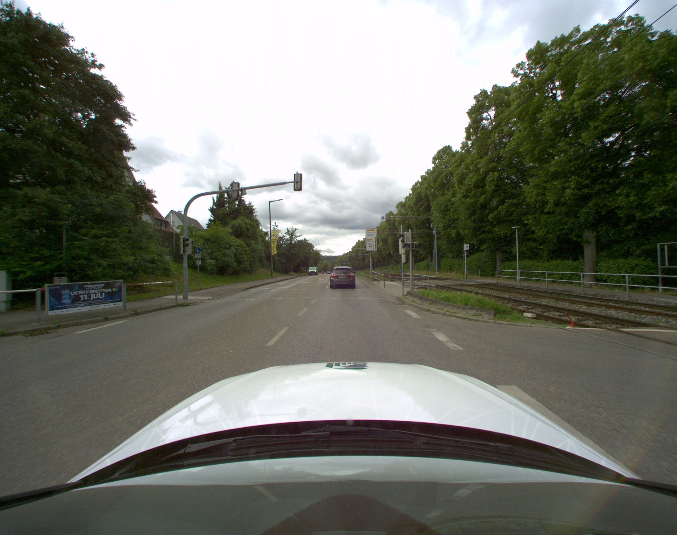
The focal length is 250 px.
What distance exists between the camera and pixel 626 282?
10.6 m

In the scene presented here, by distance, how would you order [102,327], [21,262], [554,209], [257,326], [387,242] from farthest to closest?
1. [387,242]
2. [554,209]
3. [21,262]
4. [102,327]
5. [257,326]

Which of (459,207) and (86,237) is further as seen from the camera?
(459,207)

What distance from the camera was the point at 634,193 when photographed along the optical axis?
471 inches

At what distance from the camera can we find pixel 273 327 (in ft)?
20.8

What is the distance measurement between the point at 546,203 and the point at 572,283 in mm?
5170

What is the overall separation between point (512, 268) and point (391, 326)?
734 inches

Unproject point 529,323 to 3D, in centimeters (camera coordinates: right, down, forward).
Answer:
(469, 144, 639)

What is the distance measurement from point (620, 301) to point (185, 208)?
64.5 ft

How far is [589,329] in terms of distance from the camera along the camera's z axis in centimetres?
565

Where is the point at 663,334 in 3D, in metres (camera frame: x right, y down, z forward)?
(6.54, 1.38, 5.18)

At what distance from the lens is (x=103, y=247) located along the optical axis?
36.3 ft

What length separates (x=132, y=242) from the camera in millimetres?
13891

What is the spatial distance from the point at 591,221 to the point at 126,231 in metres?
23.4

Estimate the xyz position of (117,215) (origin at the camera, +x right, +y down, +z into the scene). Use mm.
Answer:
(-10986, -2432, 12353)

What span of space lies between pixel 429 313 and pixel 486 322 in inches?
72.9

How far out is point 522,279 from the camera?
19149 millimetres

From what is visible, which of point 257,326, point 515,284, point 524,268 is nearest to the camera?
point 257,326

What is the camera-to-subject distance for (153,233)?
51.4 ft

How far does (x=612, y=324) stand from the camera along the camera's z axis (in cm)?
692

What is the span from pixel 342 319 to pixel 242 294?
10428mm

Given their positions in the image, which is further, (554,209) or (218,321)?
(554,209)

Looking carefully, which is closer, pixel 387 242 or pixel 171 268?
pixel 171 268
